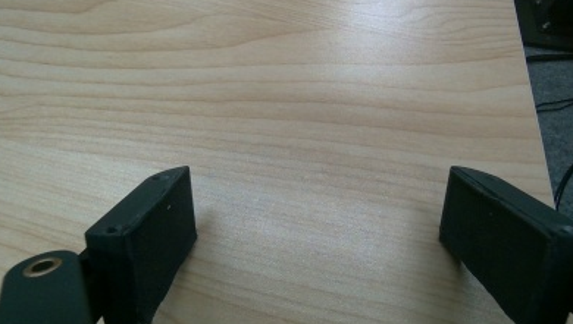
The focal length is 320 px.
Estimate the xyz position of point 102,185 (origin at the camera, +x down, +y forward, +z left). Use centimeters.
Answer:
(0.8, 11.2, 6.4)

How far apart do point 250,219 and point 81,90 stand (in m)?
0.093

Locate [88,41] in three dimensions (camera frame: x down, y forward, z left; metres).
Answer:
(-0.055, 0.148, 0.091)

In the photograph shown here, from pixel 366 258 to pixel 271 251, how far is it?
0.030m

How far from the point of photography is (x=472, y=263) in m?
0.077

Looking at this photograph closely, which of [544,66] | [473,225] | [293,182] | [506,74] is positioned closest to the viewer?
[473,225]

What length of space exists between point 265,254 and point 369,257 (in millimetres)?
32

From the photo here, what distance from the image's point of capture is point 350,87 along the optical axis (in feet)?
0.435

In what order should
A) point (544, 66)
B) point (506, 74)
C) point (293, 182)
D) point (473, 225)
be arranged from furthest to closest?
1. point (544, 66)
2. point (506, 74)
3. point (293, 182)
4. point (473, 225)

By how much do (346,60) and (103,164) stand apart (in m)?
0.106

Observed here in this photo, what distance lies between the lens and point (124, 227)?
6.2 cm

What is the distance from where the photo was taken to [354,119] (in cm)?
12.4

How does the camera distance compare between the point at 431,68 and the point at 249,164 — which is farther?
the point at 431,68

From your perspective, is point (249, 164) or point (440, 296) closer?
point (440, 296)

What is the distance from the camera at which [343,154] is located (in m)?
0.117

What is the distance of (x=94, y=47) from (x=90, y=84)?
2.3cm

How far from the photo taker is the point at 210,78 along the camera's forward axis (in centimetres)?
13.6

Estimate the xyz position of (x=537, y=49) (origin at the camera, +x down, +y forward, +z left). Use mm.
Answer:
(-396, 1098, -877)

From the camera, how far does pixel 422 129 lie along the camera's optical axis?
12.1 centimetres

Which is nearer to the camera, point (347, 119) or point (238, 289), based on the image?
point (238, 289)

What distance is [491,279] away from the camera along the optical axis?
7.1 centimetres

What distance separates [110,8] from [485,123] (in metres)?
0.180

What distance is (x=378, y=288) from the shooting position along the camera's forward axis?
3.70 inches
